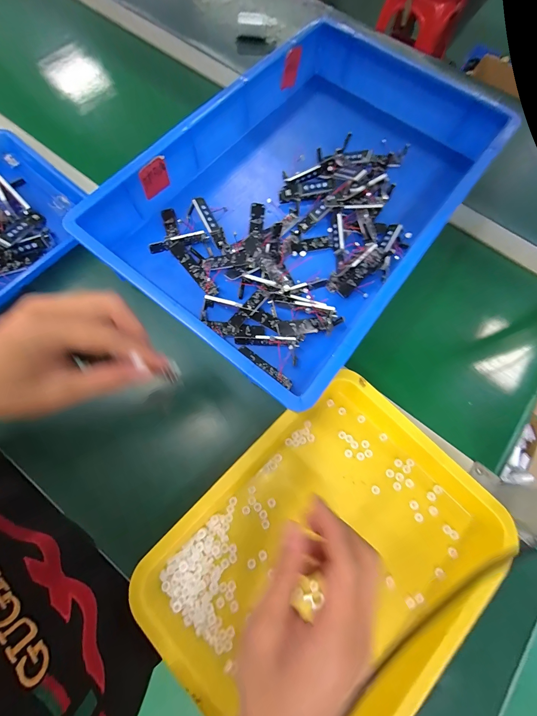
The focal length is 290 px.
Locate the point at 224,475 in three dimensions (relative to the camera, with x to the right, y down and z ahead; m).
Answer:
(-0.047, 0.126, 0.308)

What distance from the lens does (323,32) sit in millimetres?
459

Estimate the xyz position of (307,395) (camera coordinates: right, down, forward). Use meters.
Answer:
(0.040, 0.037, 0.289)

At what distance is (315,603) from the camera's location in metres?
0.166

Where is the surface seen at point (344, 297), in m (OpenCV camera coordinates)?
(0.106, -0.084, 0.395)

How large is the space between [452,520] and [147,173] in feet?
1.872

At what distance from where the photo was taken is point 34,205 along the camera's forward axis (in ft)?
1.424

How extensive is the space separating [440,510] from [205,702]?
0.286m

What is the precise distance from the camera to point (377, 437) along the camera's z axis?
13.60 inches

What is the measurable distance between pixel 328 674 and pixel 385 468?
0.718ft

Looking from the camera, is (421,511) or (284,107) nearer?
(421,511)

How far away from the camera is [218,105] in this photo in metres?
0.405

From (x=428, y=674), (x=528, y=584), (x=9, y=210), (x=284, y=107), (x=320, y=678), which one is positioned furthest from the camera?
(x=284, y=107)

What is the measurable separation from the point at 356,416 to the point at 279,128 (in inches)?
19.48

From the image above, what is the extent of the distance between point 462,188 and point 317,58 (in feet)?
1.164

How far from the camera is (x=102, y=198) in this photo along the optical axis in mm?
355

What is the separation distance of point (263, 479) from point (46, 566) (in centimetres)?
20.8

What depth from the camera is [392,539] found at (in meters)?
0.319

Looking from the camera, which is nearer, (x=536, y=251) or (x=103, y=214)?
(x=103, y=214)

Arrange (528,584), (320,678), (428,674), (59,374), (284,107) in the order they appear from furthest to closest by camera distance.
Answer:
(284,107), (528,584), (428,674), (59,374), (320,678)

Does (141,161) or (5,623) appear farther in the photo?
(141,161)

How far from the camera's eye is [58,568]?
0.257 meters

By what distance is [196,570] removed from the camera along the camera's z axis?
0.995 feet
